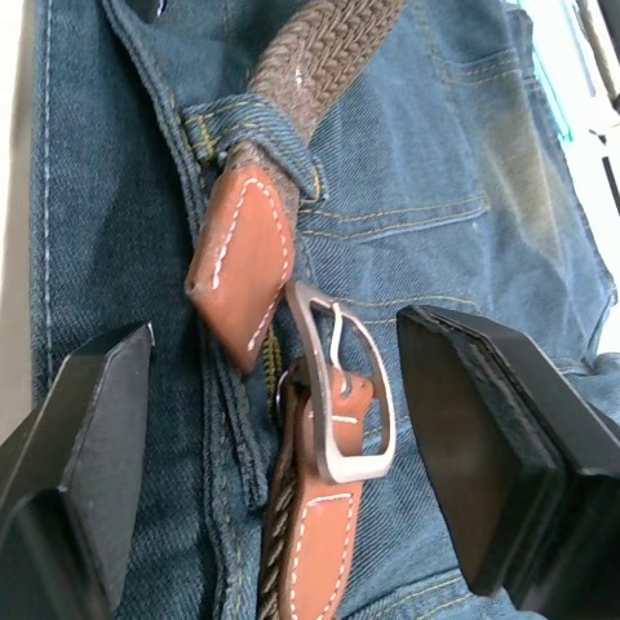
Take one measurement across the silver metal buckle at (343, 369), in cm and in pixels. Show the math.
Real size ≈ 4.1 cm
Edges: (330, 297), (363, 480)
Size in pixels = √((363 - 330)² + (480 - 297)²) = 186 px
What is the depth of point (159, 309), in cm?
10.9
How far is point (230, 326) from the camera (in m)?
0.100
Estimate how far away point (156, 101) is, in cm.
11.7
